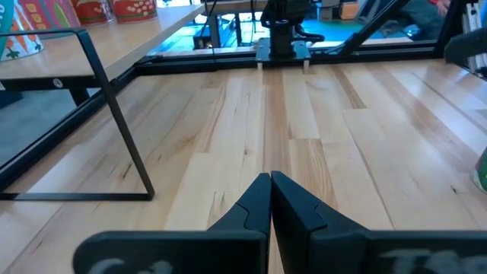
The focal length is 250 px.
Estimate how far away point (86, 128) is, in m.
0.431
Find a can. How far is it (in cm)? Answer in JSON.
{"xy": [134, 11], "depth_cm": 37.6}
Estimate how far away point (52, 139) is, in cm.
38.8
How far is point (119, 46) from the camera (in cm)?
26.9
